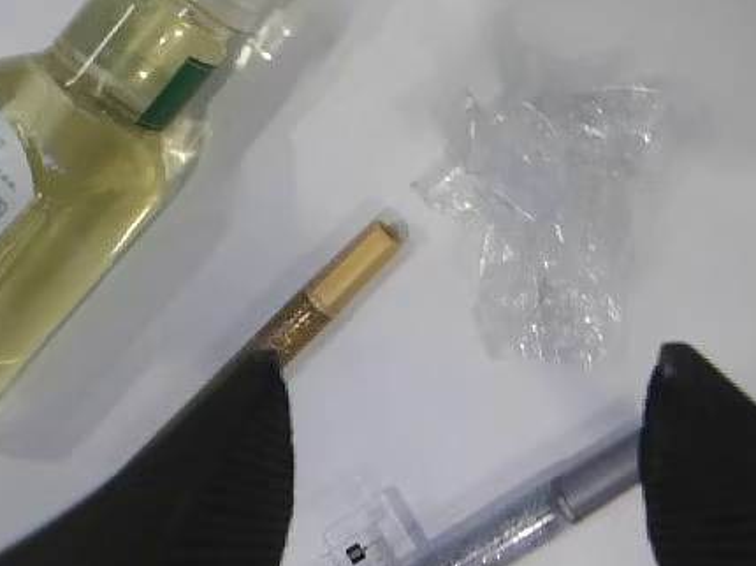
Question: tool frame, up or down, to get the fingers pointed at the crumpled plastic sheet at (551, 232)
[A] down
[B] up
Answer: [A] down

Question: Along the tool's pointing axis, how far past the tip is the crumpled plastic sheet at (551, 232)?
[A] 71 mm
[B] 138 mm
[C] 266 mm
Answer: [B] 138 mm

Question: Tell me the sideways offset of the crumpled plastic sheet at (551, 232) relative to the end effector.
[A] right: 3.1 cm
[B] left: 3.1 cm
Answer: [A] right: 3.1 cm

